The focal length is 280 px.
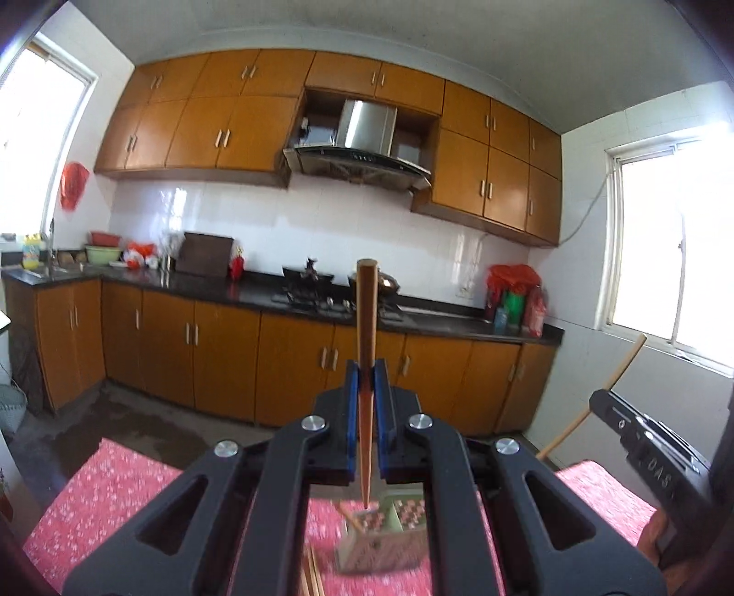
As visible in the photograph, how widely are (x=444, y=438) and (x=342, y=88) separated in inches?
73.72

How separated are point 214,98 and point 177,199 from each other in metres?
0.805

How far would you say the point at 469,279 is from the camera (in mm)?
2051

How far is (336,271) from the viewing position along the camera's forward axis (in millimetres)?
1886

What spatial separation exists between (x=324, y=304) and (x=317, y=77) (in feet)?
4.683

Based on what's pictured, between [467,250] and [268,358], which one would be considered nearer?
[268,358]

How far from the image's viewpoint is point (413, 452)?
7.1cm

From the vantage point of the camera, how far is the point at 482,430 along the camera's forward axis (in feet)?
5.284

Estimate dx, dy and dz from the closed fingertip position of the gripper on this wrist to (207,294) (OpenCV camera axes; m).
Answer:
(-0.808, -0.060, 1.156)

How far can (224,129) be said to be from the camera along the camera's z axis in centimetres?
132.0

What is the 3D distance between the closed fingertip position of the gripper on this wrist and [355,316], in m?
1.288

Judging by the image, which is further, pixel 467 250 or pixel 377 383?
pixel 467 250

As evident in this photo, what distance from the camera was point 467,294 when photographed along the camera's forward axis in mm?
2063

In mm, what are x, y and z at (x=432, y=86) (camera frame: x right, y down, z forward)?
(443, -1411, 1437)

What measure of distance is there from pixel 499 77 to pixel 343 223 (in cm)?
167.5

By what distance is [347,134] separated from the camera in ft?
4.858

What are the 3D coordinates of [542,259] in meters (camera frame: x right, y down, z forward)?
(1.412, -0.320, 1.911)

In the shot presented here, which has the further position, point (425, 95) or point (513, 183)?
point (513, 183)

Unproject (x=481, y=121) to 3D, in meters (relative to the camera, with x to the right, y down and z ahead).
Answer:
(0.786, -1.206, 1.517)

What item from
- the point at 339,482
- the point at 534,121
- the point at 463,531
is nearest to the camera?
the point at 463,531

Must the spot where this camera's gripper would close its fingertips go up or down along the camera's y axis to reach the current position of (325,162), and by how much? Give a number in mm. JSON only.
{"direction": "up", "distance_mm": 822}

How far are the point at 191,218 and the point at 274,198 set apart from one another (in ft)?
2.144

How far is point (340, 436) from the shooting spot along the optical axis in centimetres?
7.6

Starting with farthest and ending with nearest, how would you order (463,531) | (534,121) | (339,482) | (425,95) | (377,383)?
(534,121), (425,95), (377,383), (339,482), (463,531)

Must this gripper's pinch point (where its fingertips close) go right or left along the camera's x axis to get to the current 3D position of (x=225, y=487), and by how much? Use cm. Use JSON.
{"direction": "left", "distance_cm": 3.4}

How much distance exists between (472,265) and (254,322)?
159.1 cm

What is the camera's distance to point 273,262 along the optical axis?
1.822 meters
